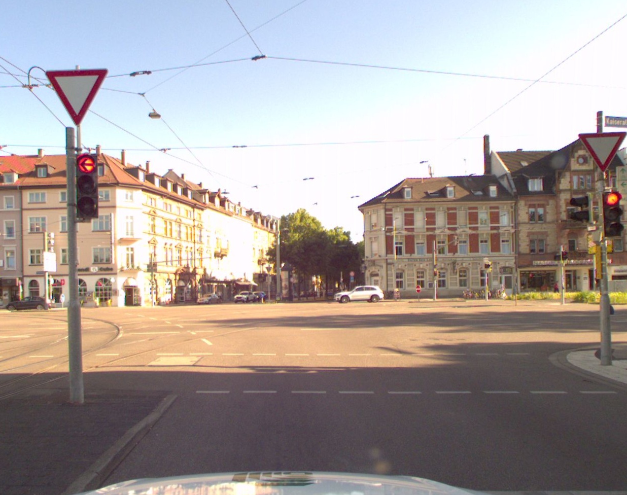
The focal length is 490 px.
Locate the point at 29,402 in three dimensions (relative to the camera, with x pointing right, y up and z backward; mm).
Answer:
(-3644, -1957, -5847)

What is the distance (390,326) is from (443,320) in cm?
343

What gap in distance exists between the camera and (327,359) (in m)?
9.91

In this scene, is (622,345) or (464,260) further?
(464,260)

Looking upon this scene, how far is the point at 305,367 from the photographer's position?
8.84m

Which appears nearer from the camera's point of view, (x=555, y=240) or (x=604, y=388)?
(x=604, y=388)

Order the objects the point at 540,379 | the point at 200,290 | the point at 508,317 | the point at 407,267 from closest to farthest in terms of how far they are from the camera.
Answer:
1. the point at 540,379
2. the point at 508,317
3. the point at 407,267
4. the point at 200,290

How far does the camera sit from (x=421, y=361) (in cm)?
977

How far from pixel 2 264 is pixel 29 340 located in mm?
49668

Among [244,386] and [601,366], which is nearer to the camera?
[244,386]

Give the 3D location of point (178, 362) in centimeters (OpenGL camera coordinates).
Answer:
(-258, -215, -897)

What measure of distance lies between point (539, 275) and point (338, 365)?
187 feet

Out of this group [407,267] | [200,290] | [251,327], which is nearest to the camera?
[251,327]

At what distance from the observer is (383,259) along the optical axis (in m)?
58.7

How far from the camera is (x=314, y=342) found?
12790 millimetres

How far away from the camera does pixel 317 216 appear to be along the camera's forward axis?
72.4 meters

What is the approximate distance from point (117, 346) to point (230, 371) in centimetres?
500

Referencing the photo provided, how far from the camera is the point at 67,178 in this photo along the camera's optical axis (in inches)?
240

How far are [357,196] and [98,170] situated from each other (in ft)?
57.7

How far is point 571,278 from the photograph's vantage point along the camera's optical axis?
6686 centimetres

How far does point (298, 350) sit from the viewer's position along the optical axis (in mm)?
11301

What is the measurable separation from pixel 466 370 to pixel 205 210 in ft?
234

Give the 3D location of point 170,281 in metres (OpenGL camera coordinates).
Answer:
(-19.74, -4.66, -65.37)
